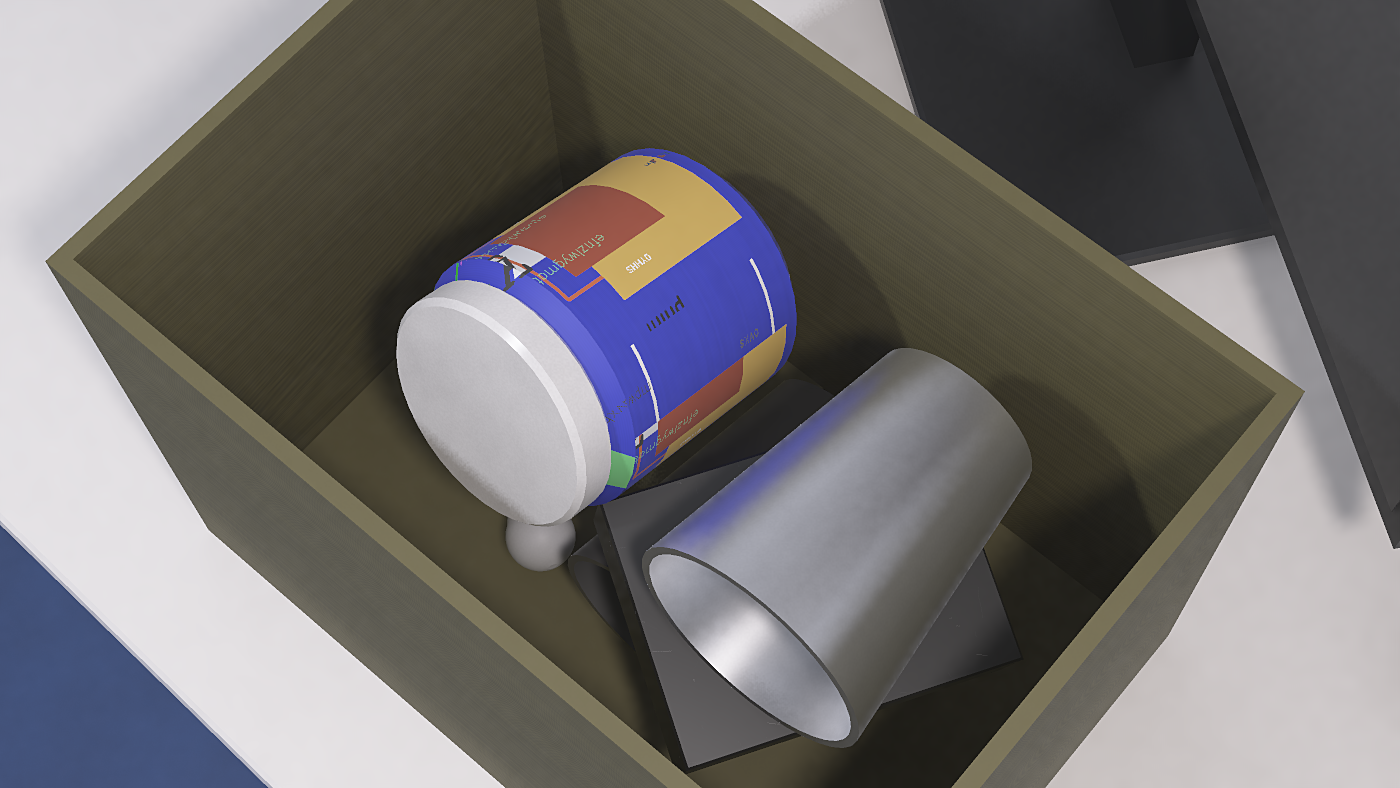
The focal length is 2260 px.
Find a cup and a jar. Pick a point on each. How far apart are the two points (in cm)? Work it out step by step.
Cup: pixel (843, 543), depth ≈ 64.1 cm
Jar: pixel (597, 336), depth ≈ 66.7 cm
Difference in the image plane ≈ 9.3 cm
Depth difference = 66.7 − 64.1 = 2.6 cm
Total distance = √(difference in the image plane² + depth difference²) = √(9.3² + 2.6²) = 9.7 cm
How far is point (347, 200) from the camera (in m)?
0.77
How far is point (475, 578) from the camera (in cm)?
84.0
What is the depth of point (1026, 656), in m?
0.82
